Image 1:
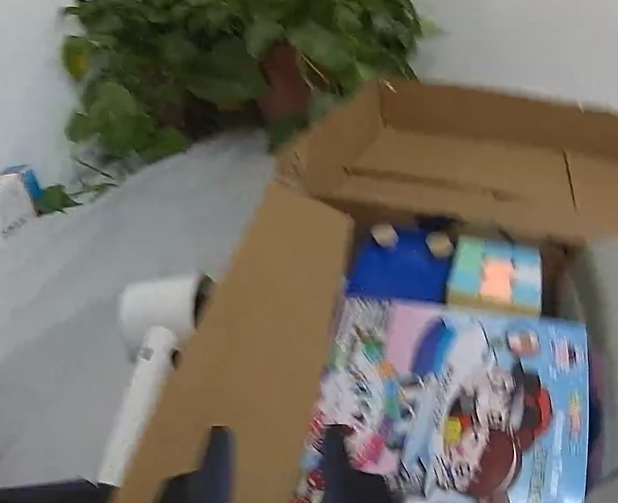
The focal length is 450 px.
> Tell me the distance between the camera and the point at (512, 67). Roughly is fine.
The depth is 66 cm.
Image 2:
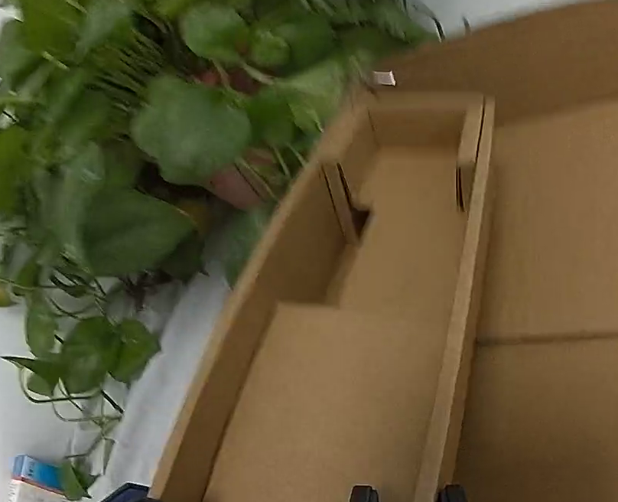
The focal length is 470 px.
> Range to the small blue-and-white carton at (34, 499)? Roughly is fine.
Depth: 50 cm.
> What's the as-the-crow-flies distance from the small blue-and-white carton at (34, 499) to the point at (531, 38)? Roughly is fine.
Looks like 72 cm.
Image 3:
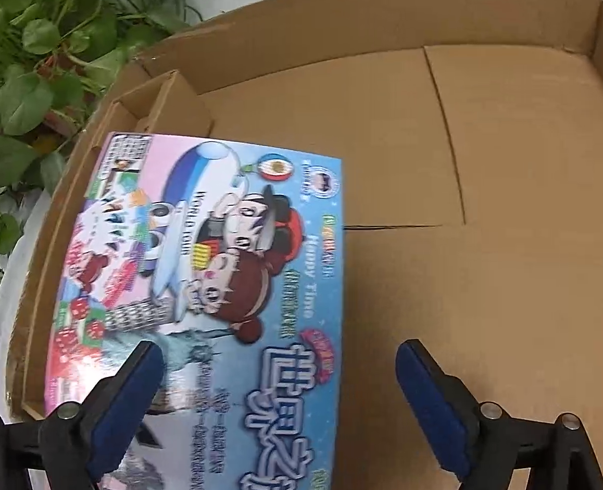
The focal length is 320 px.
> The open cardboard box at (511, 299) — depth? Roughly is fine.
The camera is 13 cm from the open cardboard box at (511, 299).
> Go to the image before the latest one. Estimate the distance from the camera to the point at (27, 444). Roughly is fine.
It's 55 cm away.
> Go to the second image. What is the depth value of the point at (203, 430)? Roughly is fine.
Approximately 15 cm.
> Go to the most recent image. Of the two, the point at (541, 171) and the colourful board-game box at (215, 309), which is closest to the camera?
It looks like the colourful board-game box at (215, 309) is nearer.
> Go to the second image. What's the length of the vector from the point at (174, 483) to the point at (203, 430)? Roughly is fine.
I get 2 cm.
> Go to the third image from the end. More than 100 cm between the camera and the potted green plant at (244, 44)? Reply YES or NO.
NO.
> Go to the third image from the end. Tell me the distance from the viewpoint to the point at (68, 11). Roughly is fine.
Depth: 66 cm.
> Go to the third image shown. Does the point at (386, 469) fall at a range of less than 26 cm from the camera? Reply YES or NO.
YES.
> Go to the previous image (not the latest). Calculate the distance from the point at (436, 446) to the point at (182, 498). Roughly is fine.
9 cm or so.
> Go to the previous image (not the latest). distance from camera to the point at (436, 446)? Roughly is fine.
The camera is 11 cm from the point at (436, 446).
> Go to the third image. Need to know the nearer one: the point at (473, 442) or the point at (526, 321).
the point at (473, 442)
